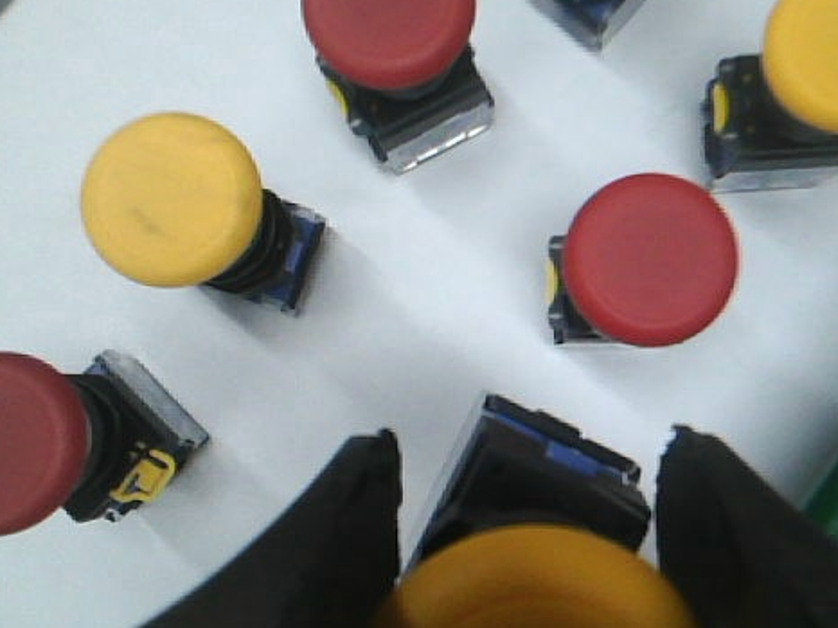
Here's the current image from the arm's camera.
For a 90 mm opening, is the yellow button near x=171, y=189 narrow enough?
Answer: Yep.
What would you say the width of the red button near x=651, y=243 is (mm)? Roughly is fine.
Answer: 37
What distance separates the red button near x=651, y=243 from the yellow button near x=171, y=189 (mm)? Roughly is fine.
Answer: 105
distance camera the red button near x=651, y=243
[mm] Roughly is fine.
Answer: 191
